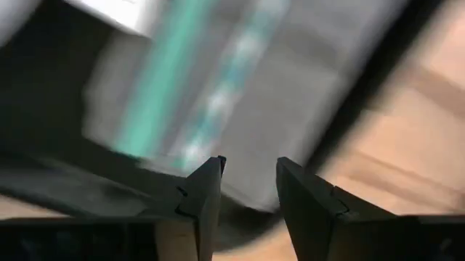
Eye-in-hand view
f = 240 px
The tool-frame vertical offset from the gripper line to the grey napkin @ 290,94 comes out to 2.1 centimetres up.
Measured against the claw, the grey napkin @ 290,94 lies right.
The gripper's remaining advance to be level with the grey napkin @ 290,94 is 6.5 centimetres.
